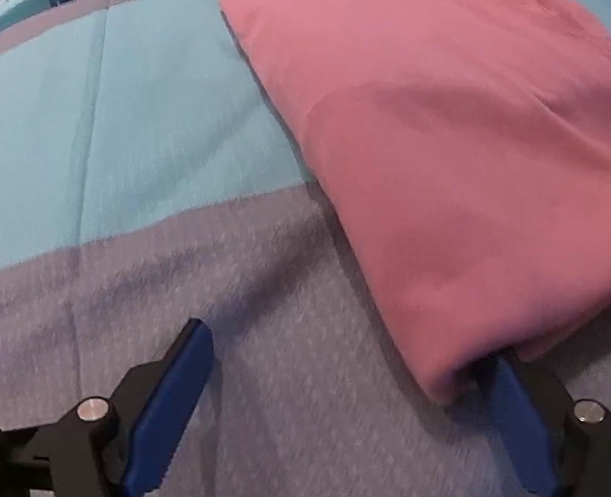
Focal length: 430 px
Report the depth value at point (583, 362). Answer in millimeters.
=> 112 mm
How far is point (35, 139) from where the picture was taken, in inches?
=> 7.3 in
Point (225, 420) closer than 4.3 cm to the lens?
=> no
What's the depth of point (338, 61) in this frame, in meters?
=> 0.165 m
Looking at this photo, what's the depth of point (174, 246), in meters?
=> 0.139 m
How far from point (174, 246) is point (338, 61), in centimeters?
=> 9.8 cm
